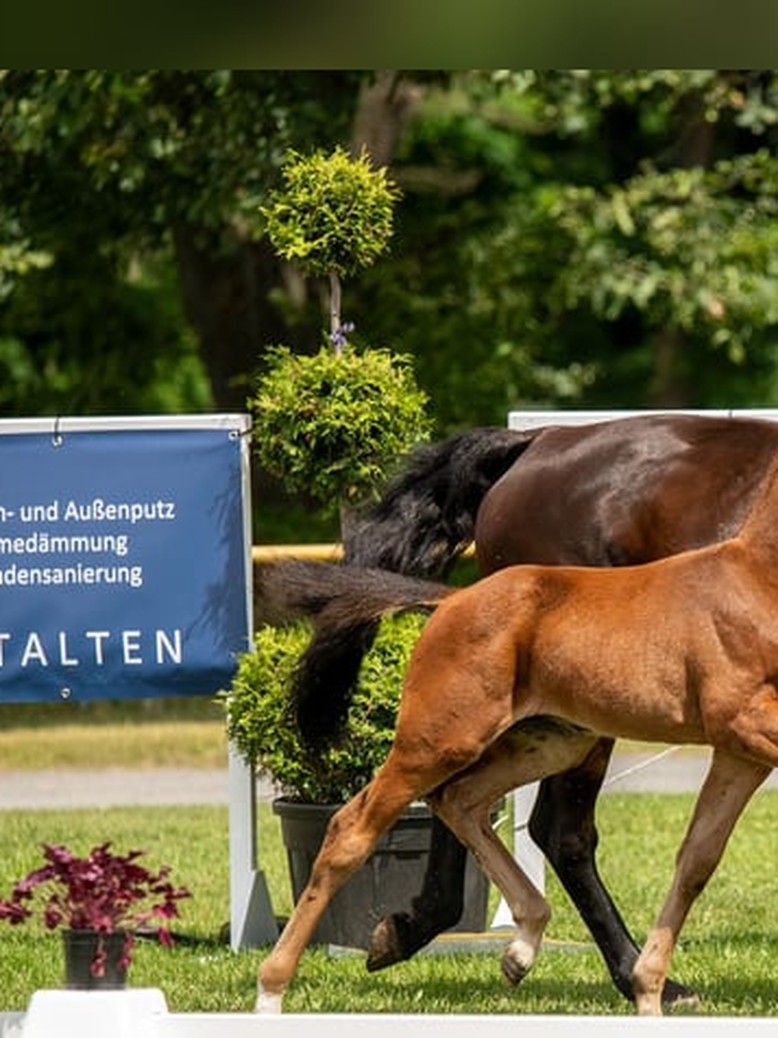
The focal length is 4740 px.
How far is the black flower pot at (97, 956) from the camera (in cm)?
1100.0
